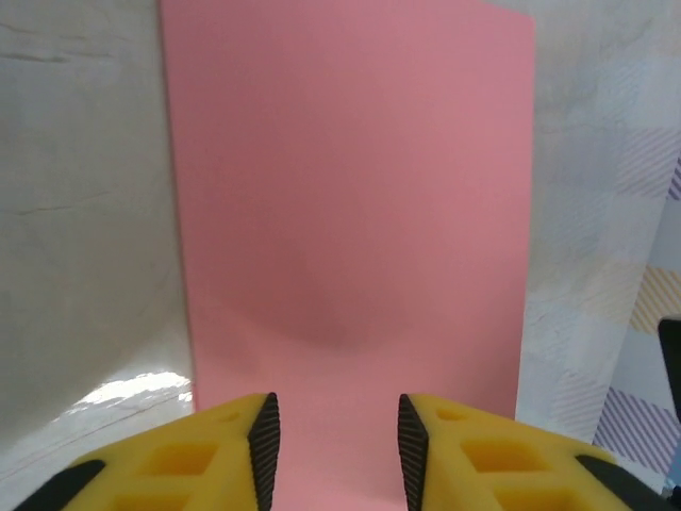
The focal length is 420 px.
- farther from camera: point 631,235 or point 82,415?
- I'd go with point 631,235.
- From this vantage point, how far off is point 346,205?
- 5 in from the camera.
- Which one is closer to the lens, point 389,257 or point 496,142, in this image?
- Point 389,257 is closer.
